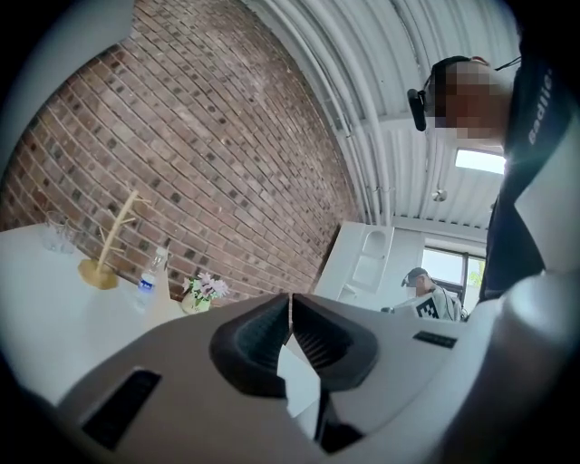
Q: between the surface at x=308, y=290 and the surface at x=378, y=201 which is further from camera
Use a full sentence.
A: As for the surface at x=308, y=290 and the surface at x=378, y=201, the farther away is the surface at x=378, y=201.
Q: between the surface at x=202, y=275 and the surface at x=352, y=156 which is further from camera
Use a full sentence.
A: As for the surface at x=202, y=275 and the surface at x=352, y=156, the farther away is the surface at x=352, y=156.
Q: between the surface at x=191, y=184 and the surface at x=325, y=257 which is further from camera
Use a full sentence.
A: As for the surface at x=191, y=184 and the surface at x=325, y=257, the farther away is the surface at x=325, y=257.
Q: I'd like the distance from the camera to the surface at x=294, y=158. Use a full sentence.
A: The camera sees the surface at x=294, y=158 at a depth of 0.91 m.
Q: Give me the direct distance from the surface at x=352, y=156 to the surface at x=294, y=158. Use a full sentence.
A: The surface at x=352, y=156 and the surface at x=294, y=158 sit about 0.90 m from each other.
